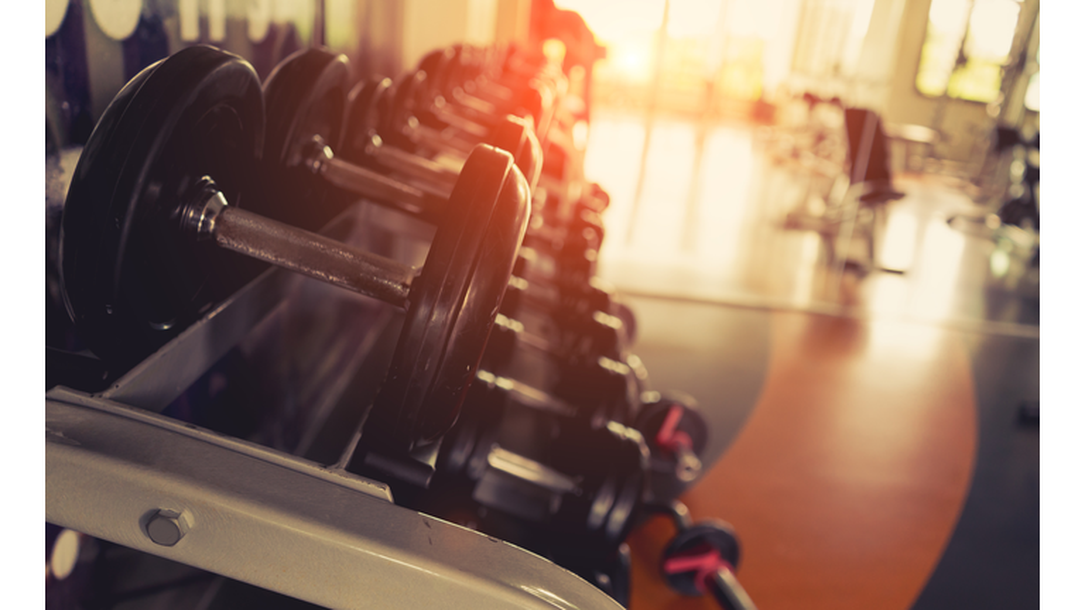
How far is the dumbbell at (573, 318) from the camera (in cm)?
179.8
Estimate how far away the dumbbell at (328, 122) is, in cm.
92.4
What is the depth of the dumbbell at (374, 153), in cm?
111.9
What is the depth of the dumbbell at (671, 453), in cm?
209.4
